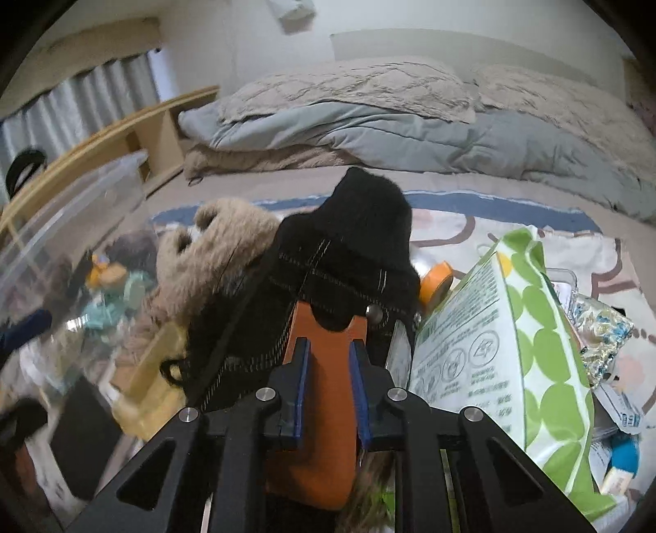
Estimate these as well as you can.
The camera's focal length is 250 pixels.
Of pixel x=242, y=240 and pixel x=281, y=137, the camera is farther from pixel x=281, y=137.
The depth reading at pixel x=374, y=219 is 175 mm.
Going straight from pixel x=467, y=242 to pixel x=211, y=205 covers 265 mm.
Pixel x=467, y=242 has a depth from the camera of 248 mm.
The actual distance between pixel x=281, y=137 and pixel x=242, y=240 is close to 461 mm.
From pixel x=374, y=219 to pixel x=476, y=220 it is 176 mm.
